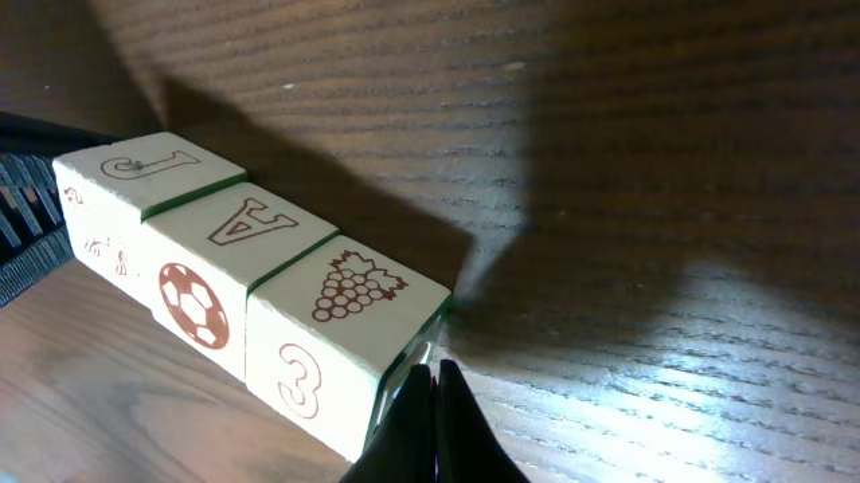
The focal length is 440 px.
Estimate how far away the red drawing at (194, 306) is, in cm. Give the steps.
True span ≈ 2.1 cm
Endpoints: (168, 263), (219, 348)
Span in pixels = sqrt((219 - 168)^2 + (348 - 263)^2) = 99 px
Depth = focal length * true span / span in pixels = 440 * 2.1 / 99 = 9.3 cm
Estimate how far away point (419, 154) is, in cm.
8.6
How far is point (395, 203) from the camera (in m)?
0.094
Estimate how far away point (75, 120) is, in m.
0.140
